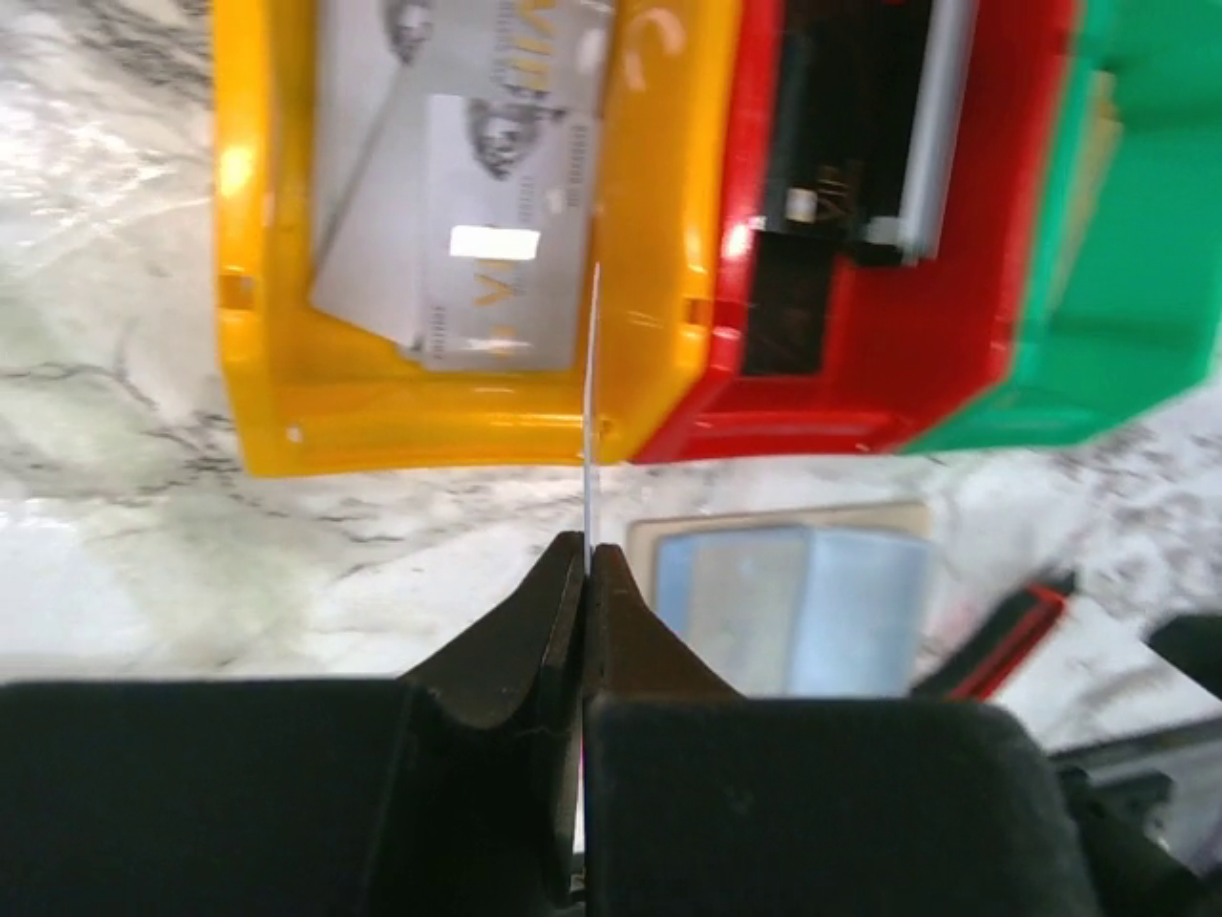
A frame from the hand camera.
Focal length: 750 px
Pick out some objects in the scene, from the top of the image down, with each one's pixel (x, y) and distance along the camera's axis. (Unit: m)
1. black plastic part: [898, 29]; 0.260 m
2. black plastic part: [821, 119]; 0.271 m
3. black plastic part: [787, 316]; 0.303 m
4. green plastic bin: [1135, 323]; 0.324 m
5. red plastic bin: [905, 348]; 0.287 m
6. yellow plastic bin: [312, 392]; 0.221 m

